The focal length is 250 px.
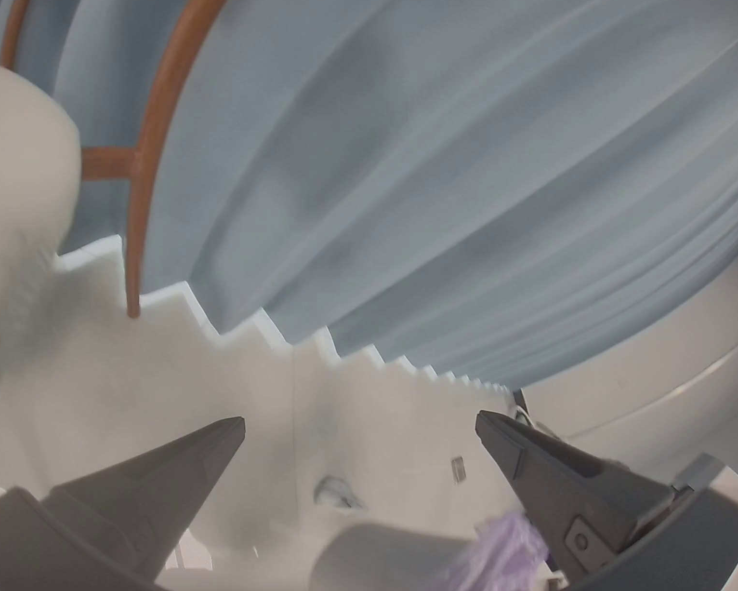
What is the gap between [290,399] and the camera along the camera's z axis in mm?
585

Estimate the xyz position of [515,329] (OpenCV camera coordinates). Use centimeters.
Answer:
(54.4, 12.4, 85.0)

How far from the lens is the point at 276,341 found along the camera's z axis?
63.7cm

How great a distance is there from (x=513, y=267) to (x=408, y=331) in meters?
0.412

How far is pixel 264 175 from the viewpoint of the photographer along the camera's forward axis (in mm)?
314

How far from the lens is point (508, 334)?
882mm

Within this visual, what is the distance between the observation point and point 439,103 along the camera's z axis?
0.677 ft

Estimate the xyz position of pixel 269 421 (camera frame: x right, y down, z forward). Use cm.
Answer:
(-23.0, 29.5, 51.8)

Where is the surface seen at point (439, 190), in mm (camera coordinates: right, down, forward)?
(108, -159, 356)

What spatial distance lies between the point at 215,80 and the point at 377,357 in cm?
88.7

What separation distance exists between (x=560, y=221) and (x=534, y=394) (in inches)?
84.94

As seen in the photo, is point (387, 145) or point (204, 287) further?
point (204, 287)

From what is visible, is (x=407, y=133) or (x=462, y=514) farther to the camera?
(x=462, y=514)

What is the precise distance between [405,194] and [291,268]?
224 mm

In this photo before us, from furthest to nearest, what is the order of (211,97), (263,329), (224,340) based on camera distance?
1. (263,329)
2. (224,340)
3. (211,97)

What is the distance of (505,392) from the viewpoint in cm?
192.0

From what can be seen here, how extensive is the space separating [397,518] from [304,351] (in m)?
0.607

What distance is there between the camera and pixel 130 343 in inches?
14.31

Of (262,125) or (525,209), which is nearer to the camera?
(262,125)

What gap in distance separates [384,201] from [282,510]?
0.664 m

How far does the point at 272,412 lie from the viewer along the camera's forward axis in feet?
1.750

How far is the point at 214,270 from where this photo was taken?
16.92 inches

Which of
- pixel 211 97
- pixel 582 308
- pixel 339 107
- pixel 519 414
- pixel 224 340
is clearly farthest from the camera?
pixel 519 414
